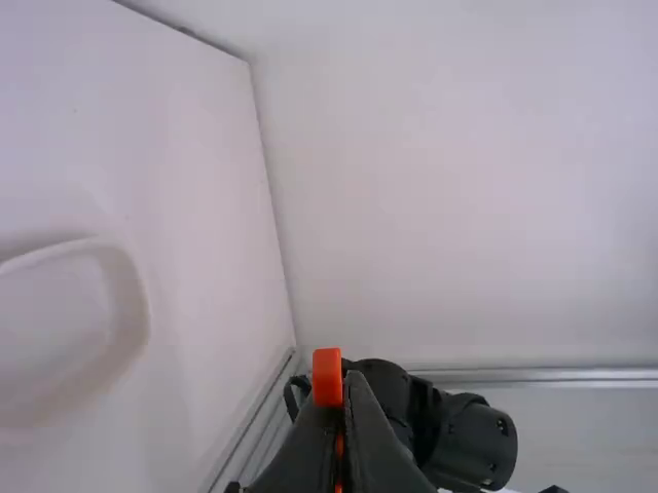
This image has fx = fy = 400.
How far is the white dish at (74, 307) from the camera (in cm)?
36.4
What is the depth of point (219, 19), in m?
0.650
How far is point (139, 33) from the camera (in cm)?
53.8
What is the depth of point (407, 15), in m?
0.789
